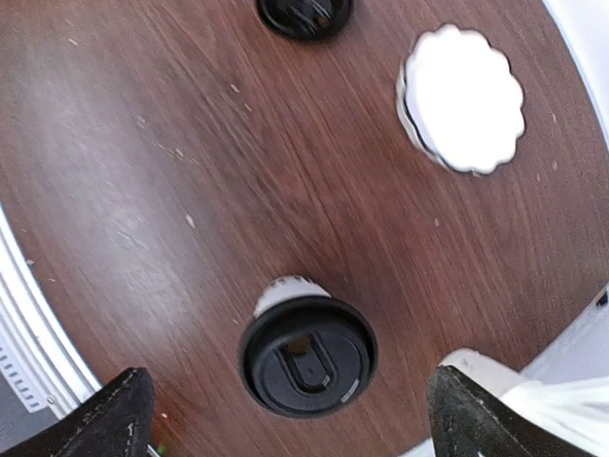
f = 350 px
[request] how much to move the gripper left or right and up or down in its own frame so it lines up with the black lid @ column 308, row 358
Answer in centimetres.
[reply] 1.2 centimetres to the right, then 7.3 centimetres down
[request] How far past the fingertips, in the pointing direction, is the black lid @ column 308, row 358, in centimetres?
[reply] 7.9 centimetres
